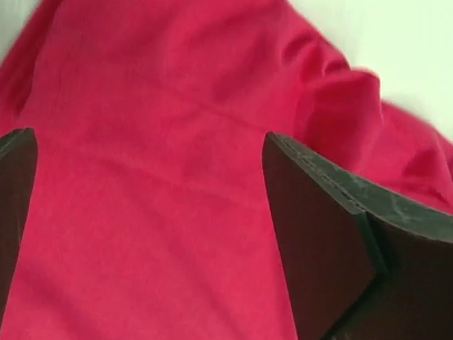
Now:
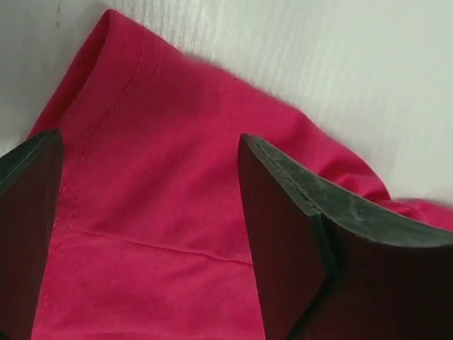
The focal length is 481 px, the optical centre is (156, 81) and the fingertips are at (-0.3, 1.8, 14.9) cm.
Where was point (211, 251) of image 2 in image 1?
[204, 101]
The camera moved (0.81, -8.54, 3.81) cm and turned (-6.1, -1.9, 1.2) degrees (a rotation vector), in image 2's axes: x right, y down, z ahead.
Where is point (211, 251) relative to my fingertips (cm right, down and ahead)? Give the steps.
Match in image 1: (204, 101)
Lens distortion: small
Corrected for the turn = (204, 101) rotated by (6.1, 1.9, -1.2) degrees = (220, 49)
Shift in y = 49 - 251 = -202 px
Pixels from centre = 49 - 81 = -32 px
Depth = (focal length * move down - pixels from centre * move ahead) / shift = (481 * (-8.54) - (-32) * 3.81) / (-202) = (-4107.74 - (-121.92)) / (-202) = -3985.82 / (-202) = 19.7 cm
Right of the camera = (x - centre x) * depth / focal length = (211 - 156) * 19.7 / 481 = 2.3 cm
Down from the camera = (y - centre y) * depth / focal length = (251 - 81) * 19.7 / 481 = 7.0 cm
From the fingertips = (right, down, depth) - fingertips = (2.3, 7.0, 19.7) - (-0.3, 1.8, 14.9) = (2.6, 5.2, 4.8) cm
Is that point where the fingertips would close? no
